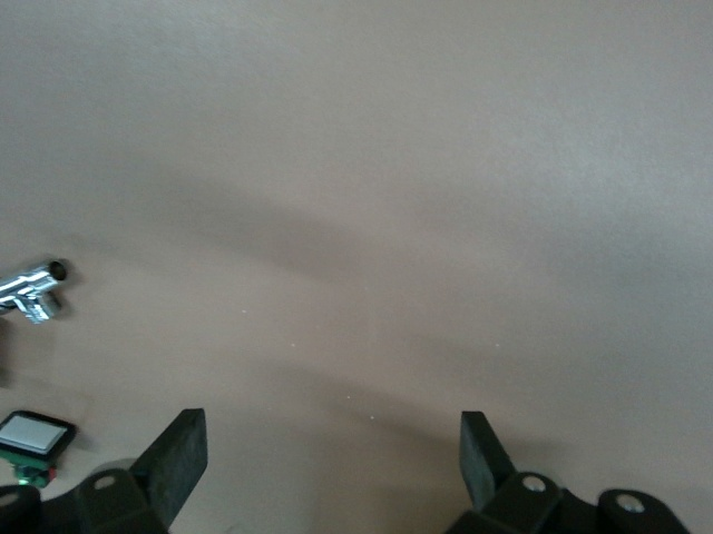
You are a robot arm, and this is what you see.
Required end-effector translation to the silver fitting?
[A] 21.4 cm to the right; 3.8 cm up; 12.6 cm forward [B] 21.4 cm to the left; 3.8 cm down; 12.6 cm forward [C] 21.4 cm to the right; 3.8 cm down; 12.6 cm forward [D] 21.4 cm to the left; 3.8 cm up; 12.6 cm forward
[D] 21.4 cm to the left; 3.8 cm up; 12.6 cm forward
